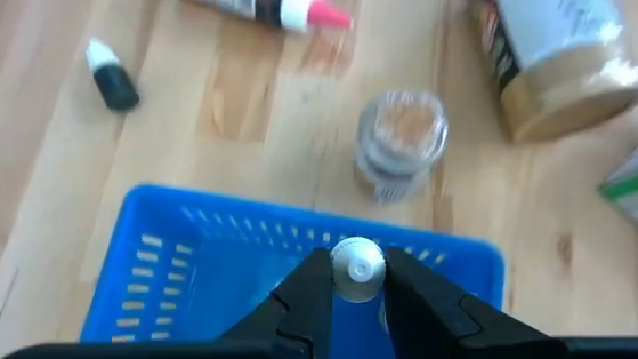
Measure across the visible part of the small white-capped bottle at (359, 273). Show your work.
Actual size ≈ 1.7 cm
Edge pixels: (356, 237), (362, 301)
Size in pixels = √((362 − 356)² + (301 − 237)²) = 64 px
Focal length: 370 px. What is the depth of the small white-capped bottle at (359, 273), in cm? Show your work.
Depth = focal length × actual size / size in pixels = 370 × 1.7 / 64 = 9.8 cm
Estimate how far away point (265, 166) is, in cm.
21.3
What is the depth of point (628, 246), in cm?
19.6
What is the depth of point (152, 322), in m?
0.170
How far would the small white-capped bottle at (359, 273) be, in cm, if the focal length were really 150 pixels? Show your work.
Depth = focal length × actual size / size in pixels = 150 × 1.7 / 64 = 4.0 cm
